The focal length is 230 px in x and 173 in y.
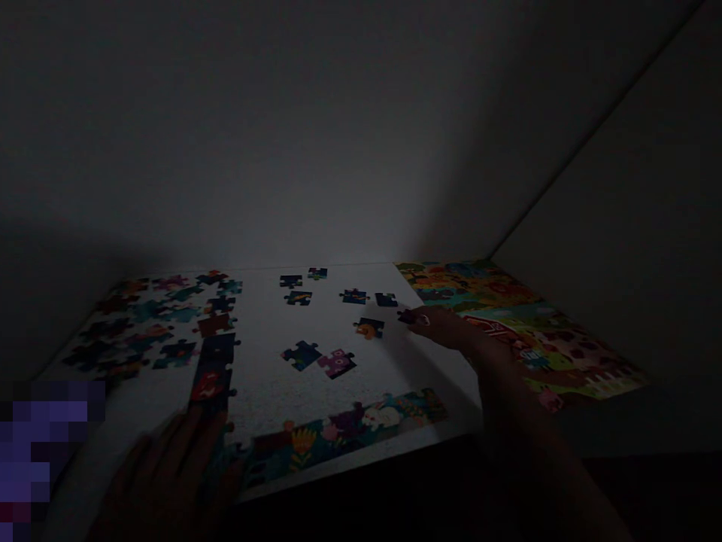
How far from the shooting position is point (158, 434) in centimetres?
25.2

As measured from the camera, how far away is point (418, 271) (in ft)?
2.022

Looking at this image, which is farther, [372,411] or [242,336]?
[242,336]

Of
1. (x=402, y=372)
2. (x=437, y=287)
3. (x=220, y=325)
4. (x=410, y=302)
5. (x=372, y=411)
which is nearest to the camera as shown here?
(x=372, y=411)

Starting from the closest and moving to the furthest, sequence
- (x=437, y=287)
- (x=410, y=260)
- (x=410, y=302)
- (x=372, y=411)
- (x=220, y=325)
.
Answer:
(x=372, y=411) → (x=220, y=325) → (x=410, y=302) → (x=437, y=287) → (x=410, y=260)

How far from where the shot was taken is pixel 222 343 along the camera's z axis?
1.193 ft

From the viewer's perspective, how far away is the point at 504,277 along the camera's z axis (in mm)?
669

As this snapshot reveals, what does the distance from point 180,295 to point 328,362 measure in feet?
1.091

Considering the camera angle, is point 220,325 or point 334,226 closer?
point 220,325

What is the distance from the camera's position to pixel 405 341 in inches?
16.11

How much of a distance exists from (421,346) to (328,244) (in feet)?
1.203

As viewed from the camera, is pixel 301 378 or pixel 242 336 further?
pixel 242 336

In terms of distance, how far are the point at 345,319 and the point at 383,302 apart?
0.320 ft

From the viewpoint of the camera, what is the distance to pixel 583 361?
427 mm

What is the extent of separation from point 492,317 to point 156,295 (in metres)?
0.670

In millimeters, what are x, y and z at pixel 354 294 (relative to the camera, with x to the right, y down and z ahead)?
(-14, 68, 503)

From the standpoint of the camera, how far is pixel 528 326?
1.604 feet

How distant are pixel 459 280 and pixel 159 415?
62.7cm

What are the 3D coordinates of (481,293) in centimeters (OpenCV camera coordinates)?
(29.0, 7.3, 56.6)

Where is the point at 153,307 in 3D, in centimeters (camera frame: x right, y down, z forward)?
(-36.7, 8.7, 41.2)

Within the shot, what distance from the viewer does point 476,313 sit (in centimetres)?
50.4

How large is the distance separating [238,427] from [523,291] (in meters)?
0.676

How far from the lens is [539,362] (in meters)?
0.411
